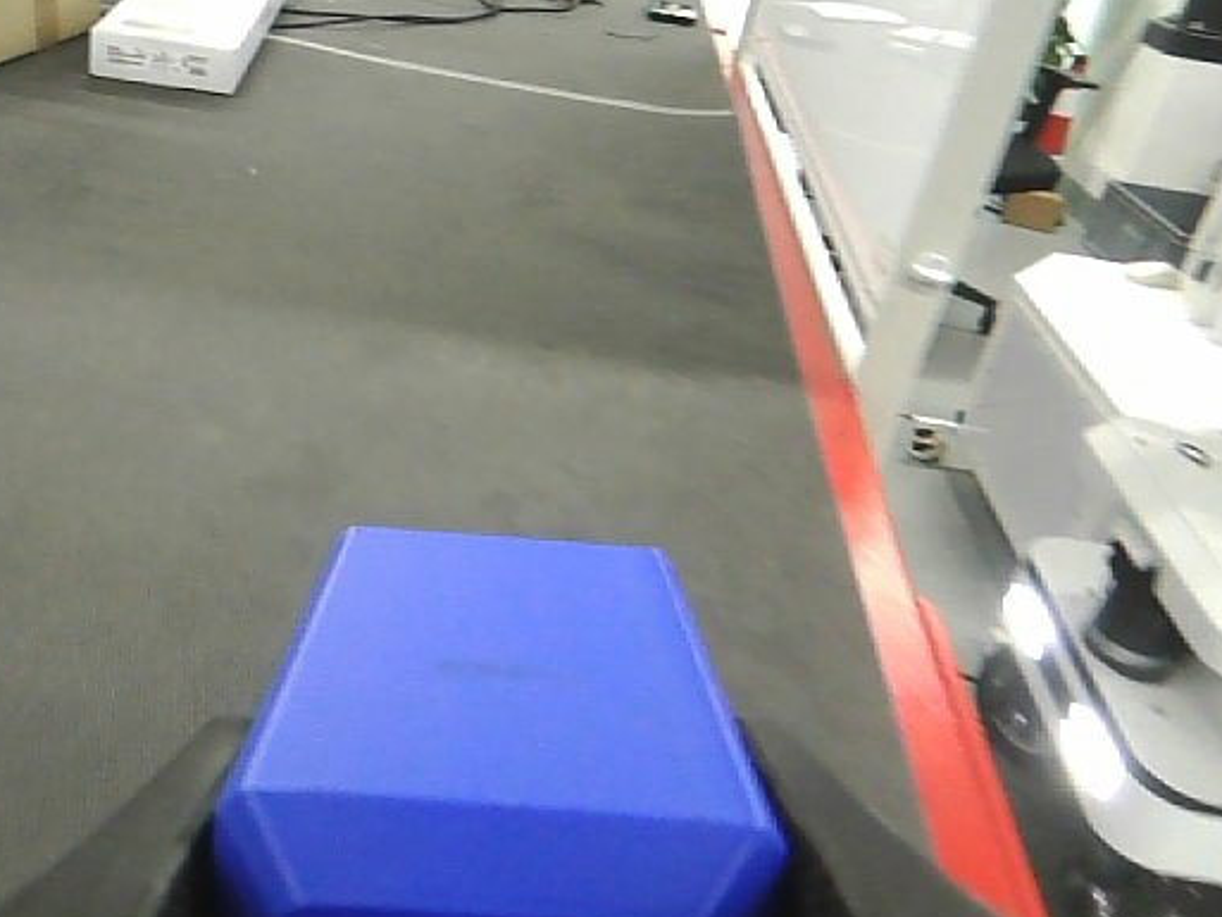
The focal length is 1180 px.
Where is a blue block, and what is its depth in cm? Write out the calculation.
Position in the image: (496, 830)
Opposite edges: (215, 825), (775, 825)
Apparent size = 775 - 215 = 560 px
Actual size ~ 4.5 cm
Distance from the camera = focal length * actual size / apparent size = 1180 * 4.5 / 560 = 9.5 cm
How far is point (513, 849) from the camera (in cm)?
9.1
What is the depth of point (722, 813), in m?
0.096
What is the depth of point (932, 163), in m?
0.726
